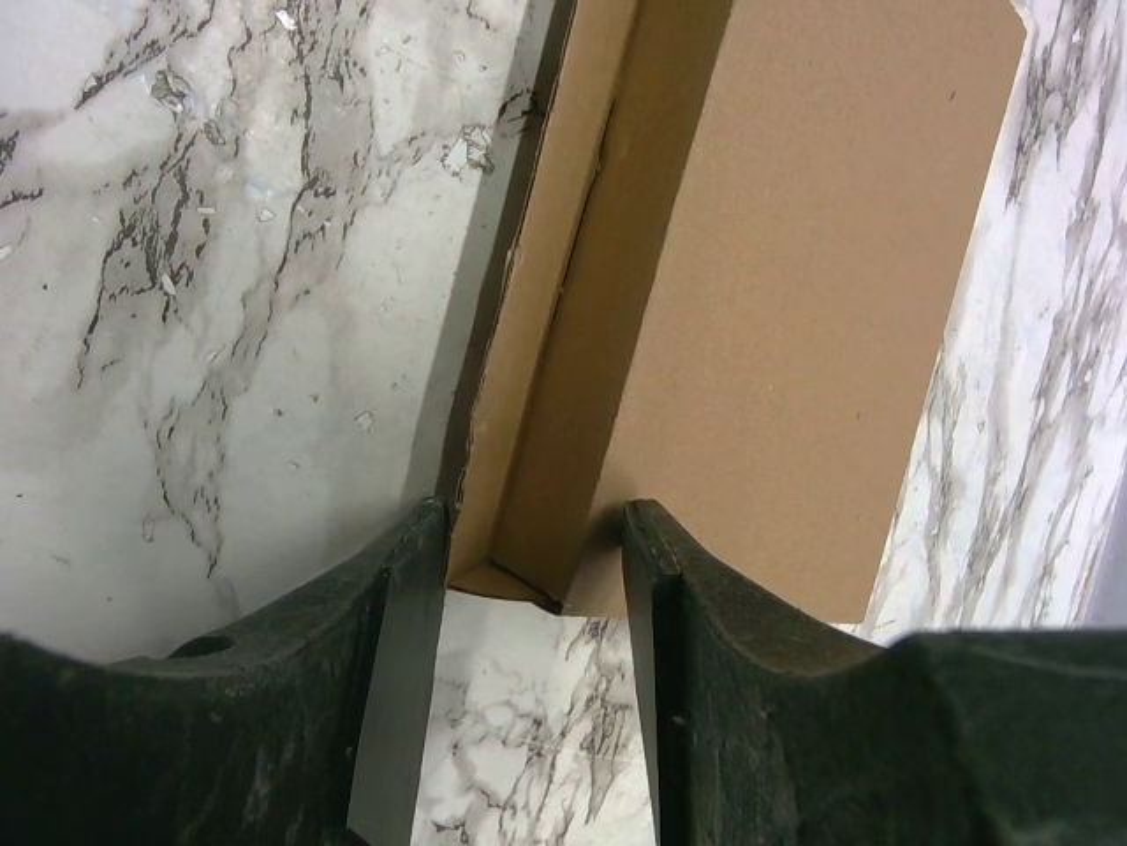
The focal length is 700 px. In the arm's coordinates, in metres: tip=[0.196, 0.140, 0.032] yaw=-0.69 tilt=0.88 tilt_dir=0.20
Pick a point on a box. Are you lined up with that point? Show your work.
Box: at (736, 256)
Spot straight below the gripper: (535, 511)
Gap right in the picture ≈ 0.046 m
Gap up in the picture ≈ 0.052 m
Picture right, in the arm's axes = (cos(yaw), sin(yaw)) = (cos(-0.69), sin(-0.69)) = (0.771, -0.637)
Picture up, in the arm's axes = (-sin(yaw), cos(yaw)) = (0.637, 0.771)
Move = gap right × picture right + gap up × picture up = 0.046 × (0.771, -0.637) + 0.052 × (0.637, 0.771) = (0.069, 0.011) m
Goal = tip + move = (0.196, 0.140) + (0.069, 0.011) = (0.265, 0.151) m
Distance to move = √(0.069² + 0.011²) = 0.070 m
Lined up (within 0.02 m)? 0.070 ≥ 0.02, so no
